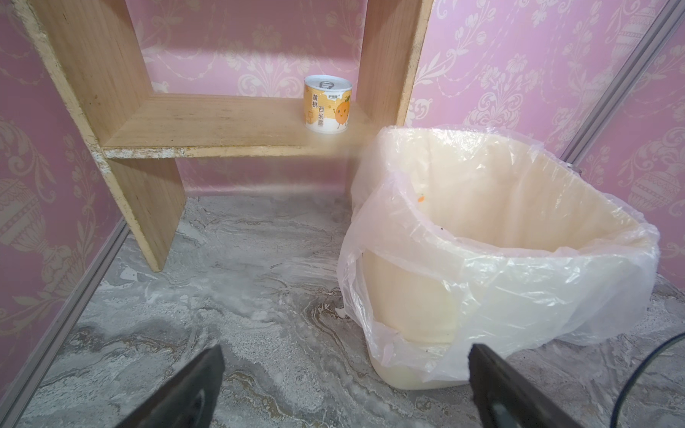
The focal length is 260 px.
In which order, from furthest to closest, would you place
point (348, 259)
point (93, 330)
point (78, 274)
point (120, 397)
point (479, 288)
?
point (78, 274)
point (93, 330)
point (120, 397)
point (348, 259)
point (479, 288)

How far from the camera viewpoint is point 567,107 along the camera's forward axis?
68.6 cm

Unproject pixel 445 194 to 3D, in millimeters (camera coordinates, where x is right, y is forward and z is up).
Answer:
(153, 376, 26)

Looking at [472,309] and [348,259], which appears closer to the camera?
[472,309]

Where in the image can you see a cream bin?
[410, 304]

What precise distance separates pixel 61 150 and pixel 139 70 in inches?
7.49

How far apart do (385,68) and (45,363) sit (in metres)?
0.590

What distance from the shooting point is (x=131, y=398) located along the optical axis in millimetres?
309

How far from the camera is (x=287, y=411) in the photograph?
12.36 inches

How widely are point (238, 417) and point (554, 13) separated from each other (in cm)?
87.9

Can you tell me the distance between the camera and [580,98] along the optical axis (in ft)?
2.218

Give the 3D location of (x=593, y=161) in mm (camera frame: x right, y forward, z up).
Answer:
(737, 736, 144)

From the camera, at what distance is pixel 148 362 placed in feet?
1.112

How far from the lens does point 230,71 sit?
49.6 centimetres

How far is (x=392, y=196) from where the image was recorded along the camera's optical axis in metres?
0.201

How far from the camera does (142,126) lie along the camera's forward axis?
1.164ft

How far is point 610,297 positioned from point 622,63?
2.627 feet

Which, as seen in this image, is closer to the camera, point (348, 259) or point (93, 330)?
point (348, 259)
